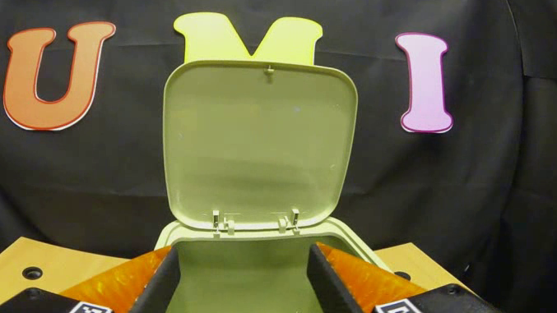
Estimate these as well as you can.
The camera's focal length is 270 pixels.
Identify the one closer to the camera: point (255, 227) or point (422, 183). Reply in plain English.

Should be point (255, 227).

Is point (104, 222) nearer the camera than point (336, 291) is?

No

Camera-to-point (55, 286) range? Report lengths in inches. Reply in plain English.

Roughly 12.3 inches from the viewpoint.

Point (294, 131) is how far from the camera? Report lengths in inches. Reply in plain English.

Estimated at 9.1 inches.

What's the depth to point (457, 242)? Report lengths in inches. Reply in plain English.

It's roughly 24.2 inches from the lens.

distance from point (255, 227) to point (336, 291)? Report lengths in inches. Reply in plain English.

About 6.4 inches apart.

